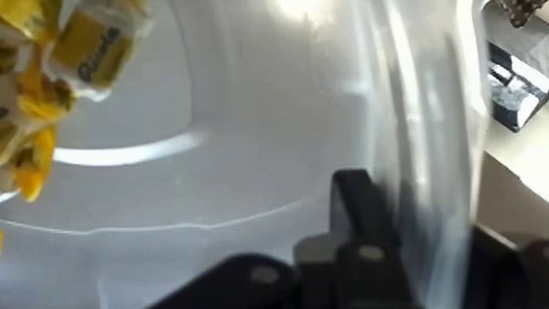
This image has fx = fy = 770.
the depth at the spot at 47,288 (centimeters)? 22.8 cm.
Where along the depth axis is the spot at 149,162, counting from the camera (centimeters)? 21.8 cm.
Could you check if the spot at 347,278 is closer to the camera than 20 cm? Yes.
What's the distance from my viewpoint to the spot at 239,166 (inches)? 8.3 in.
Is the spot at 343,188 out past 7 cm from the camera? Yes.
